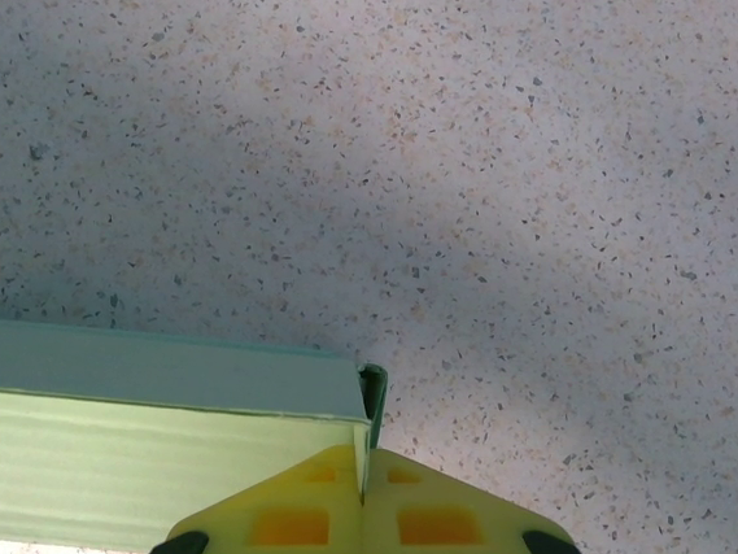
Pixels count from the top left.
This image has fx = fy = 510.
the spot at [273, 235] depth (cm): 21
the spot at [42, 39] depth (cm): 22
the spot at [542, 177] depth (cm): 23
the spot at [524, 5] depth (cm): 24
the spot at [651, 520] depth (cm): 20
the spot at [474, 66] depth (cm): 23
